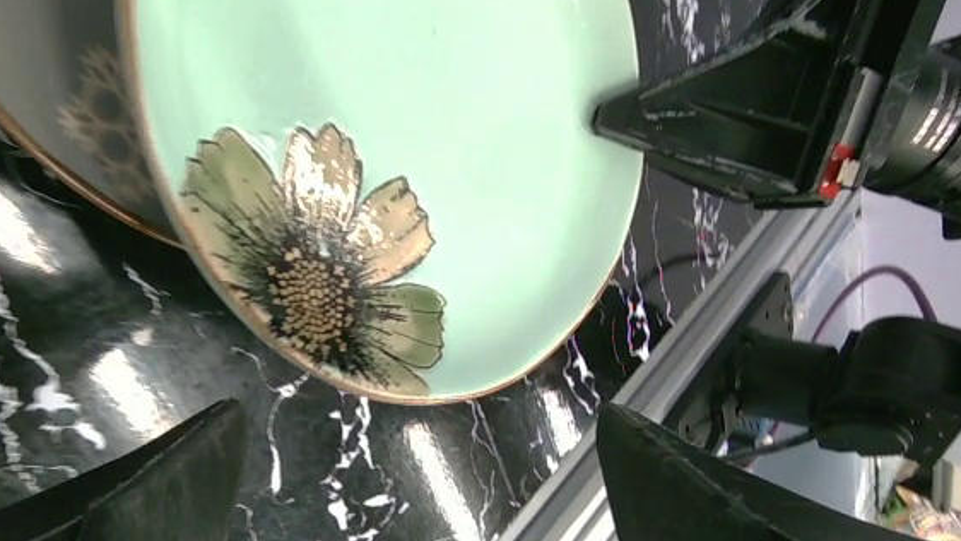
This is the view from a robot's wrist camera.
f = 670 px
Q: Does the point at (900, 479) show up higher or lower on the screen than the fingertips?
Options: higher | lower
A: lower
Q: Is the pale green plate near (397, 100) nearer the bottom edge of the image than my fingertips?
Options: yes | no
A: no
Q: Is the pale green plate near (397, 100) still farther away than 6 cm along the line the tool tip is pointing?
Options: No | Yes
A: Yes
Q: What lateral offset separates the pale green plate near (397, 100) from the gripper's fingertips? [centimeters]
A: Left 1.1 cm.
